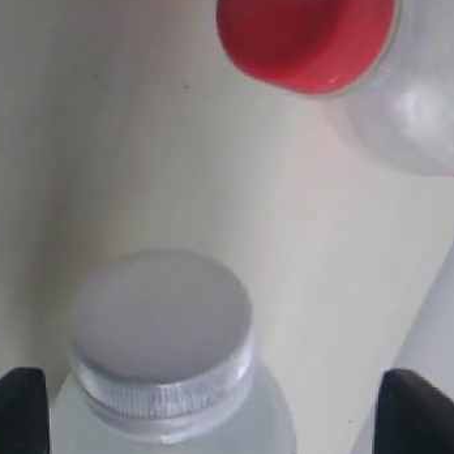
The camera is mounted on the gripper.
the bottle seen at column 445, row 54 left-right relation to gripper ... right
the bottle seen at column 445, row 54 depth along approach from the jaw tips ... 5.2 centimeters
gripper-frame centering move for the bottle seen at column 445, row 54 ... right by 5.3 centimeters / up by 6.1 centimeters
